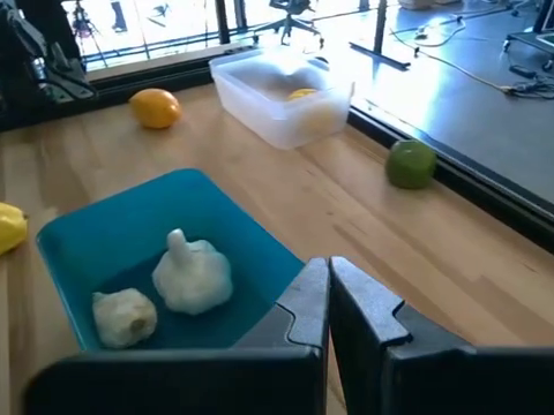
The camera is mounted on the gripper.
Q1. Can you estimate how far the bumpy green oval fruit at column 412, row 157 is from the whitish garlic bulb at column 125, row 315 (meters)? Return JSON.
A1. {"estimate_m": 0.293}

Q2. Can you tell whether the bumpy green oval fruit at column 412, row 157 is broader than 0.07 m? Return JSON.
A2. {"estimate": false}

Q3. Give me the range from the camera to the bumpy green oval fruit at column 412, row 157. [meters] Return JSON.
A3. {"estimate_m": 0.380}

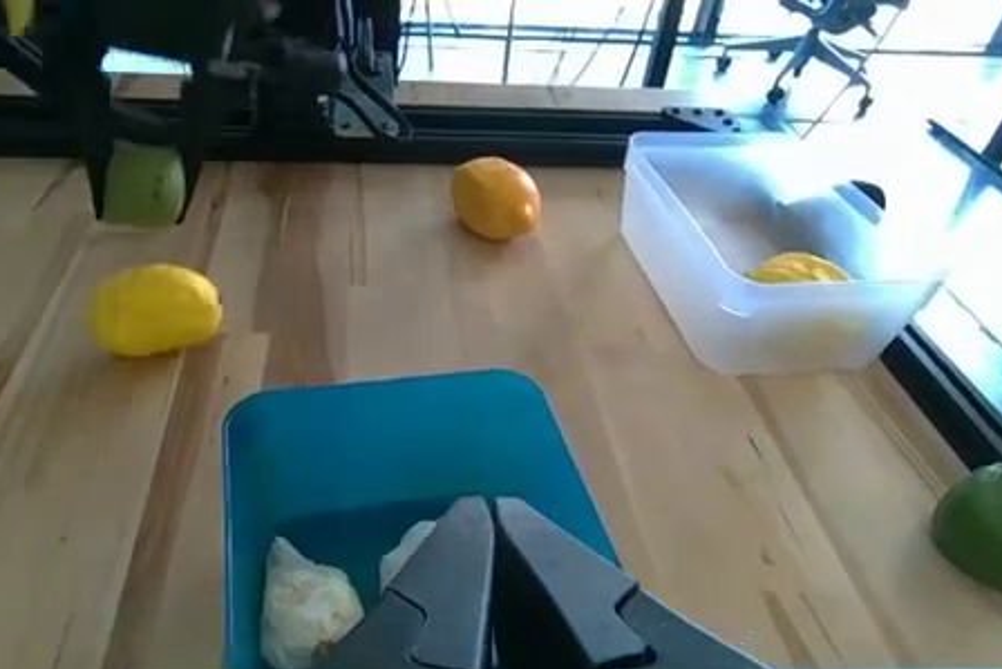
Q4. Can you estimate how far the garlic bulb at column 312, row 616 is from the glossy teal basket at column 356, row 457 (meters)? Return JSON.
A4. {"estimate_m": 0.080}

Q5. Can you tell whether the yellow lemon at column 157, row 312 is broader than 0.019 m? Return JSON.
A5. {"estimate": true}

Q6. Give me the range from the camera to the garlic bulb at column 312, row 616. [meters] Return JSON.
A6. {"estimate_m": 0.246}

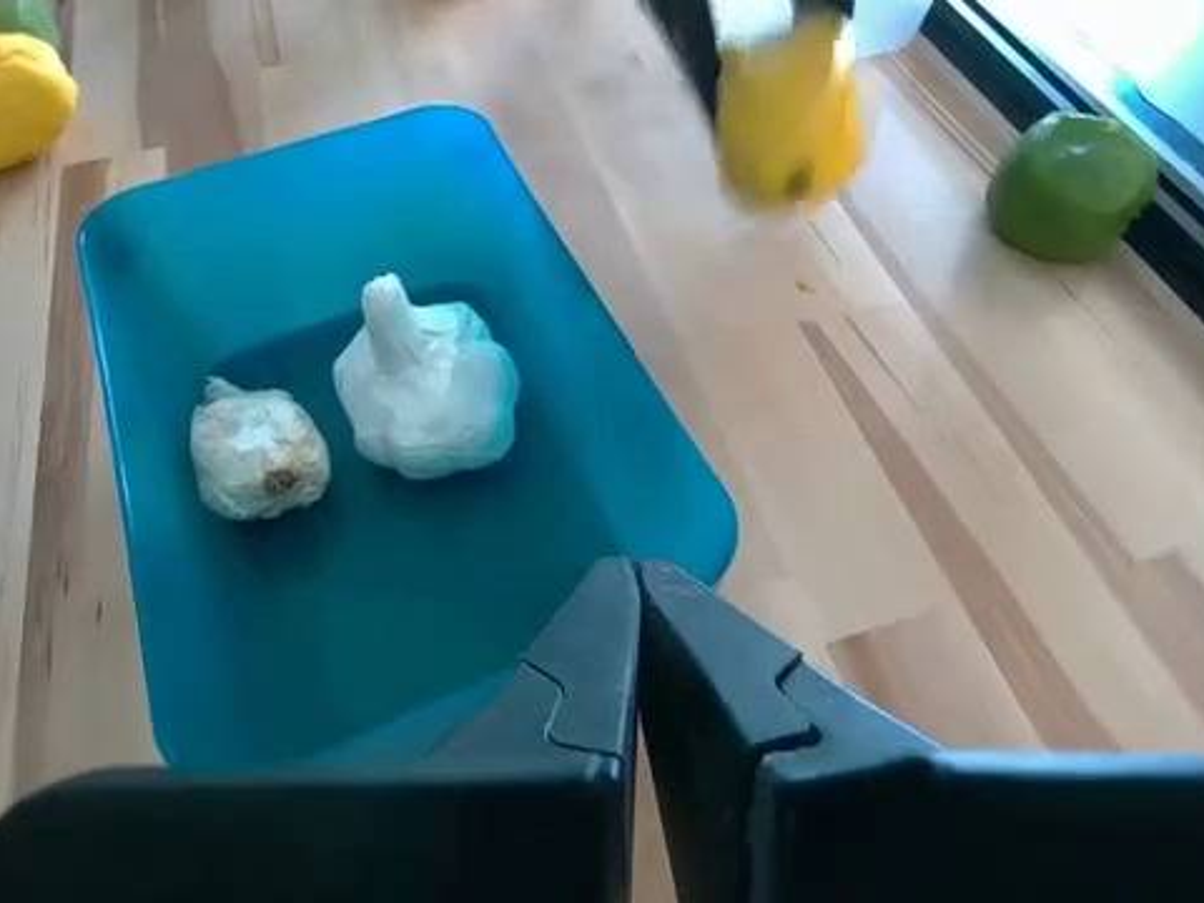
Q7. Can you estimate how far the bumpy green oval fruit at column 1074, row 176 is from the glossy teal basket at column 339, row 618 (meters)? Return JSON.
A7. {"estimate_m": 0.289}

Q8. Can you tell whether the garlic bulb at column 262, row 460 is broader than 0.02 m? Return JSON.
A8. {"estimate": true}

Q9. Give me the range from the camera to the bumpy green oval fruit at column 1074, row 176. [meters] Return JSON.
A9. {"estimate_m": 0.285}

